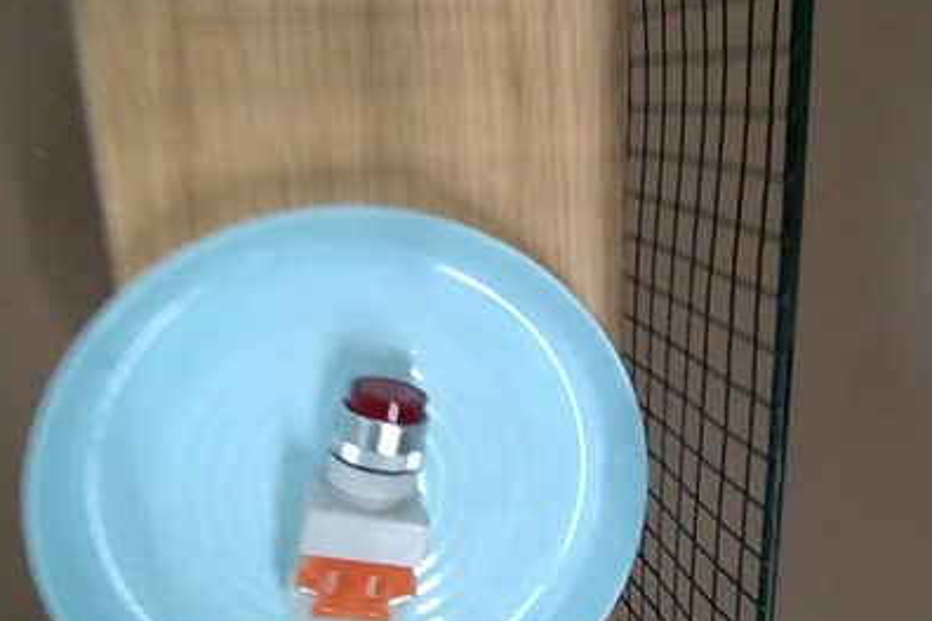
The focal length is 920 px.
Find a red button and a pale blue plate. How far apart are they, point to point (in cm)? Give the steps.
Red button: at (382, 398), depth: about 25.8 cm
Pale blue plate: at (177, 441), depth: about 27.2 cm
Difference in the image plane: about 6.4 cm
Depth difference = 27.2 - 25.8 = 1.4 cm
Straight-line distance = sqrt(difference in the image plane^2 + depth difference^2) = sqrt(6.4^2 + 1.4^2) = 6.6 cm
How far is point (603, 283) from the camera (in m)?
0.289
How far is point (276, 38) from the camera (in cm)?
24.8
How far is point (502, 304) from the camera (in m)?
0.273
